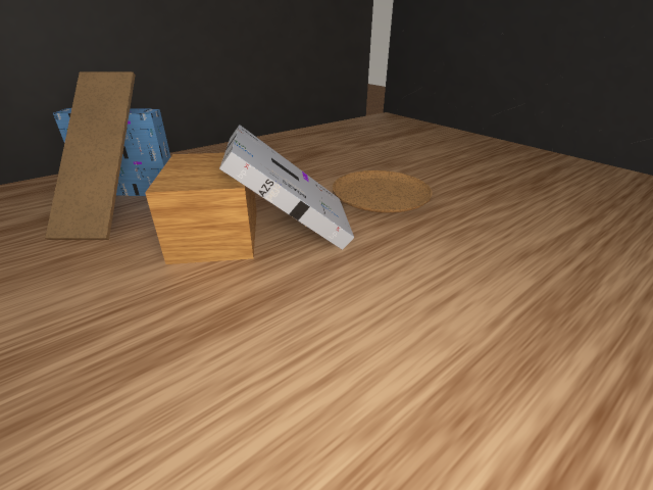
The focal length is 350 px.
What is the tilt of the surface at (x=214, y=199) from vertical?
0°.
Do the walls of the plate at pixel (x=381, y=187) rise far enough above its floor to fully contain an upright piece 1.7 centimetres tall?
No.
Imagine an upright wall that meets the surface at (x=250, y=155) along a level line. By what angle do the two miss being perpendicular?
40°.
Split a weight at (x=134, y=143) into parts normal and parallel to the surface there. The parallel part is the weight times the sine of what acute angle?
90°.
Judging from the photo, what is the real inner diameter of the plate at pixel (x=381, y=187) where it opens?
15.1 centimetres.
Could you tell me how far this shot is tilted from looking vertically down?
58°.
